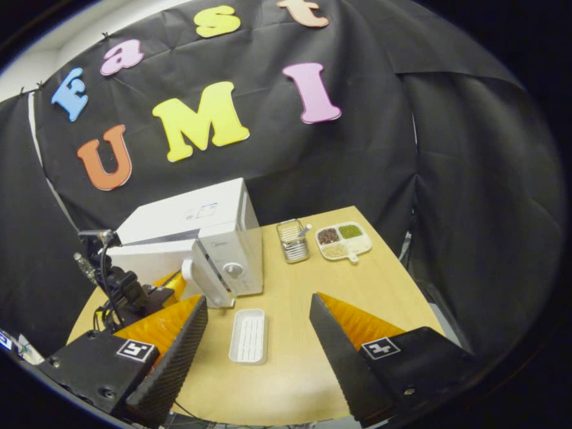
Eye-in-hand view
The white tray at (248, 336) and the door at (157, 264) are 27.5 centimeters apart.
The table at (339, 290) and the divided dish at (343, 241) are 20.0 centimeters apart.
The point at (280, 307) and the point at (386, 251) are 35.8 centimeters apart.
